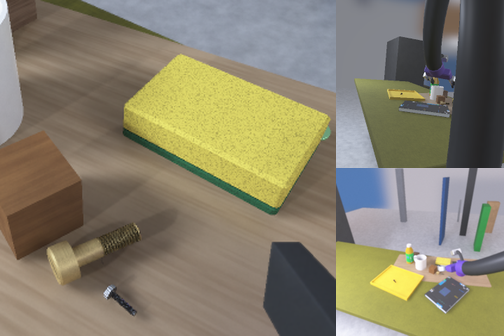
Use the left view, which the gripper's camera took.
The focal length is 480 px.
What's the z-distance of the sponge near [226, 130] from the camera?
0.273 m

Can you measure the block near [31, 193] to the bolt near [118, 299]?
0.063 m

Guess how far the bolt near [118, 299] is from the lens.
0.226 m

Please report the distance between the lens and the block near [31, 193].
0.216 m

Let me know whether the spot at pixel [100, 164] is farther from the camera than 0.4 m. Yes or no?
no

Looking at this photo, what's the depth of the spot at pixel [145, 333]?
0.223 m

